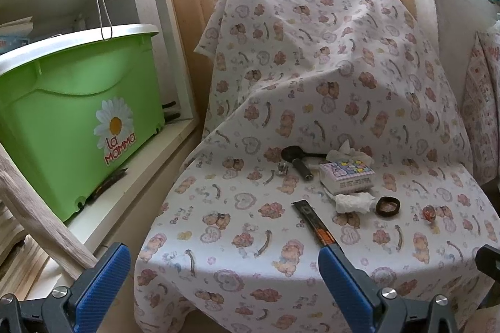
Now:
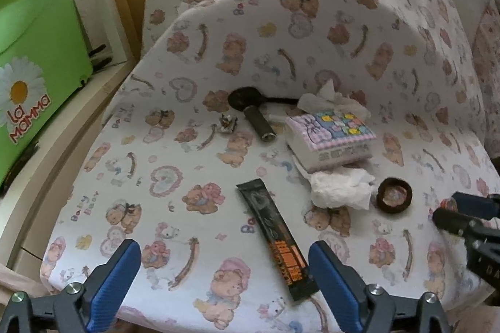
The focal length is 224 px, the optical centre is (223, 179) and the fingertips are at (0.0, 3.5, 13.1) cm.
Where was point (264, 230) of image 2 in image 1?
[310, 224]
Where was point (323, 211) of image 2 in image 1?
[343, 215]
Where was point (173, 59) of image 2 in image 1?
[248, 123]
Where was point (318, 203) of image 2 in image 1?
[340, 211]
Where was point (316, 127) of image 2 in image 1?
[338, 169]
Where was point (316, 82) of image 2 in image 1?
[338, 142]
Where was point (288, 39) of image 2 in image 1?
[320, 114]
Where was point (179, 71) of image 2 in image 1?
[250, 132]
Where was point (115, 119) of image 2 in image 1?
[198, 161]
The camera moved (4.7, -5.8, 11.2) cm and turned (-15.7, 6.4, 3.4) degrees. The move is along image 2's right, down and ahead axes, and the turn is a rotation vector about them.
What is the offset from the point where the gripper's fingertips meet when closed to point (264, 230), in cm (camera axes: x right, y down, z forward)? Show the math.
In image 1: (310, 224)
Lens distortion: small
Corrected for the turn = (310, 224) rotated by (15.7, -6.4, -3.4) degrees = (282, 157)
Parallax in y = 157 − 230 = -73 px
Pixels from centre = 157 − 179 = -22 px
Depth = (focal length × move down − pixels from centre × move ahead) ÷ parallax = (224 × (-5.8) − (-22) × 11.2) ÷ (-73) = (-1299.2 − (-246.4)) ÷ (-73) = -1052.8 ÷ (-73) = 14.4 cm
Right of the camera = (x − centre x) × depth ÷ focal length = (264 − 223) × 14.4 ÷ 224 = 2.6 cm
Down from the camera = (y − centre y) × depth ÷ focal length = (230 − 179) × 14.4 ÷ 224 = 3.3 cm
Offset = (right, down, depth) − fingertips = (2.6, 3.3, 14.4) − (0.0, 3.5, 13.1) = (2.6, -0.2, 1.3) cm
Between the fingers? maybe
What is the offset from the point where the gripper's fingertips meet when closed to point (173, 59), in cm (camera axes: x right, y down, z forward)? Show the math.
In image 1: (248, 123)
Lens distortion: too large to triangulate
Depth ≈ 21.1 cm
Right of the camera ≈ -5.3 cm
Down from the camera ≈ -13.0 cm
Offset = (right, down, depth) − fingertips = (-5.3, -13.0, 21.1) − (0.0, 3.5, 13.1) = (-5.3, -16.5, 8.0) cm
Between the fingers? no
